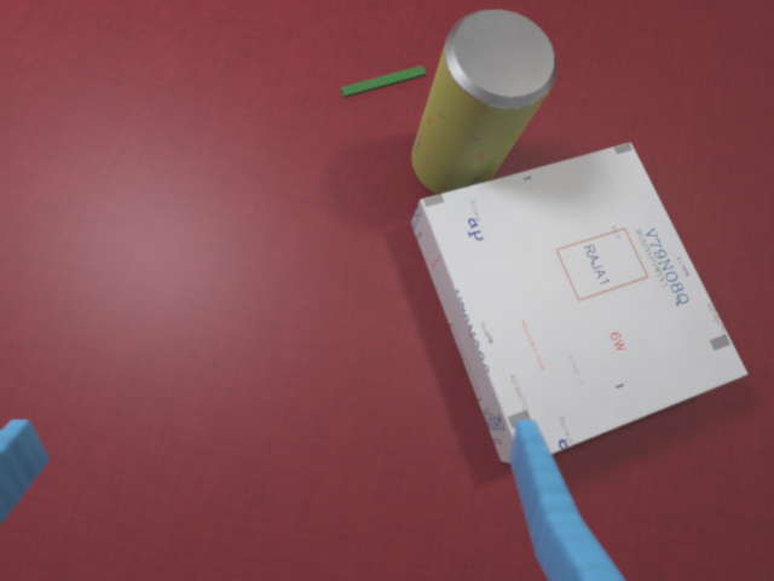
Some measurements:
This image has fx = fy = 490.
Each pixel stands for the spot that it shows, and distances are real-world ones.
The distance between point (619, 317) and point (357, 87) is 10.4 inches.
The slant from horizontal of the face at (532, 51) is 0°.
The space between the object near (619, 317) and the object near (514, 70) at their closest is 0.2 inches.
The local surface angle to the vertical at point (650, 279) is 90°.
